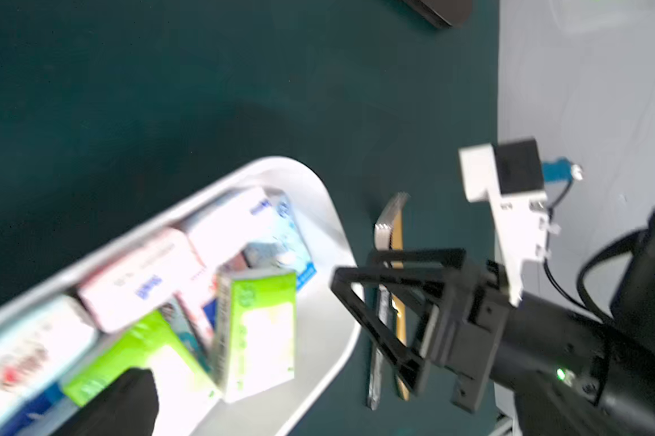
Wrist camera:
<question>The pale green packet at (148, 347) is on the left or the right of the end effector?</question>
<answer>left</answer>
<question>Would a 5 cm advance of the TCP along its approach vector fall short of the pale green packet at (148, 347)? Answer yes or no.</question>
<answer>yes</answer>
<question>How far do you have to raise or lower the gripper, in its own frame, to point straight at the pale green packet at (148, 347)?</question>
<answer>down by 7.8 cm</answer>
